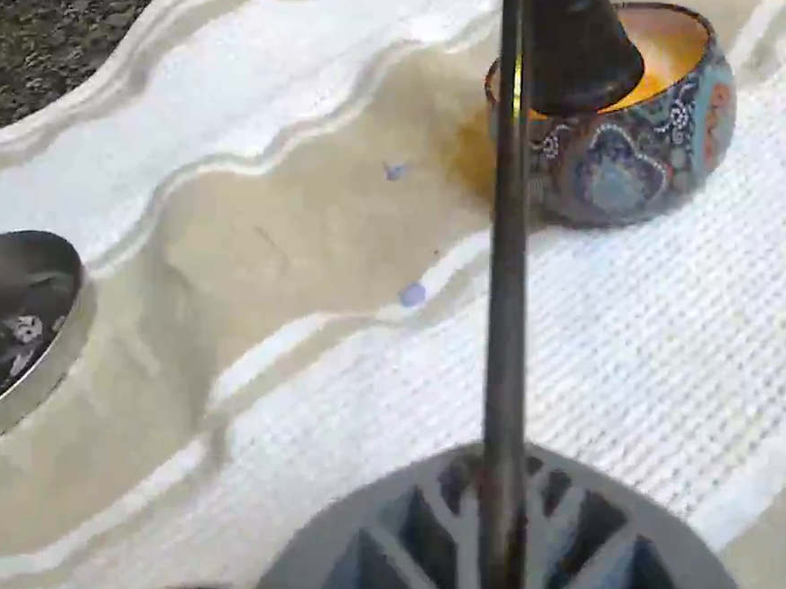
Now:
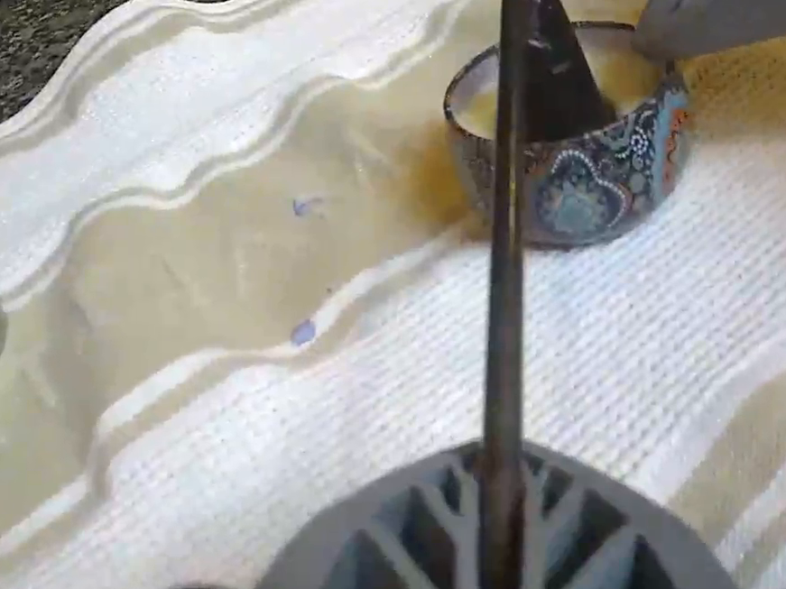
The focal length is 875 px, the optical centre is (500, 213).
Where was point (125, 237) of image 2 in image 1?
[213, 204]
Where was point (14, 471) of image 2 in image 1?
[121, 438]
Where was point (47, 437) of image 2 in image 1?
[152, 404]
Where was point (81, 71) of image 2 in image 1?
[147, 41]
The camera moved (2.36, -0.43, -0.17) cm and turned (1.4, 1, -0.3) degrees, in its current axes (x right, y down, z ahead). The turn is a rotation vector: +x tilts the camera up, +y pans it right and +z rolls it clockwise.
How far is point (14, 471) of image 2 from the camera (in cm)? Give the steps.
Same point in image 1: (121, 438)
Lens distortion: too large to triangulate
Estimated depth ≈ 20.4 cm
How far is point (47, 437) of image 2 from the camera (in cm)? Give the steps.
Same point in image 1: (152, 404)
Lens distortion: too large to triangulate
Estimated depth ≈ 21.0 cm
